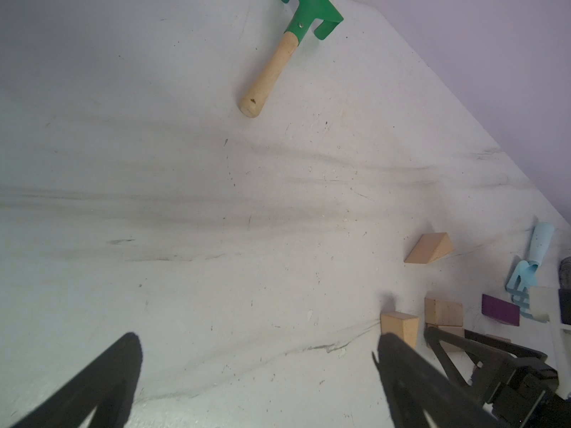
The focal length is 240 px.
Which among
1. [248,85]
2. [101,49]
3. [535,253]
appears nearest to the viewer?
[101,49]

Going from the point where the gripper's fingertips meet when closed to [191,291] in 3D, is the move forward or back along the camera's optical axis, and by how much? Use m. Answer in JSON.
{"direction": "forward", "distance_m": 0.095}

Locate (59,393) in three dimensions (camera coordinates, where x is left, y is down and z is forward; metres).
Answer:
(0.062, 0.046, 0.060)

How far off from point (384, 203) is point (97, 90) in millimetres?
318

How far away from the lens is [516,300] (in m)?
0.460

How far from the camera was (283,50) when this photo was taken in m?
0.232

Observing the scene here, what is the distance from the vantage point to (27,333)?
5.39 inches

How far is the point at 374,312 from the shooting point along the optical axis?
0.290 m

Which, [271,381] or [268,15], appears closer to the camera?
[271,381]

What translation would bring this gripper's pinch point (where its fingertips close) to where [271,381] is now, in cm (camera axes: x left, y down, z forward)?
(0.4, 9.0, 12.1)

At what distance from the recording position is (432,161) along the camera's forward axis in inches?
15.36

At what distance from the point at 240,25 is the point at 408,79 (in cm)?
27.2

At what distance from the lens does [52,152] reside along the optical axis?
15.3 centimetres

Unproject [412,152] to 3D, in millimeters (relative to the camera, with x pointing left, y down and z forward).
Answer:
(-180, -84, 367)

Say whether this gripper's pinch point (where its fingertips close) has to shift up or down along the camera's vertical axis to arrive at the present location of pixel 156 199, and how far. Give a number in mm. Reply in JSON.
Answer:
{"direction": "up", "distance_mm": 60}

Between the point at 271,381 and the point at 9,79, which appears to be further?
the point at 271,381

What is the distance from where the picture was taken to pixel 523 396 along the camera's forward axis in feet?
0.813

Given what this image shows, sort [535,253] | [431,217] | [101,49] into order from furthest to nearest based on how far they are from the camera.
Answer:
[535,253], [431,217], [101,49]

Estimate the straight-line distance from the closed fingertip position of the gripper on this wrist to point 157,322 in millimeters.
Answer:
122

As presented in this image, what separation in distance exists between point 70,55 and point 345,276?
0.308 m

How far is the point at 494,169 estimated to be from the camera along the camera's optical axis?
1.611 feet

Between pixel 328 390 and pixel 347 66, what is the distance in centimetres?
35.3

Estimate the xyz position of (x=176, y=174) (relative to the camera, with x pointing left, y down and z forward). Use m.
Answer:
(0.093, -0.032, 0.195)

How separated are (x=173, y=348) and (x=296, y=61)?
11.65 inches

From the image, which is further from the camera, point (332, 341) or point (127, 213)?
point (332, 341)

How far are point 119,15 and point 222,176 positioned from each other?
15.0 cm

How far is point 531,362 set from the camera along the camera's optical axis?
0.904 feet
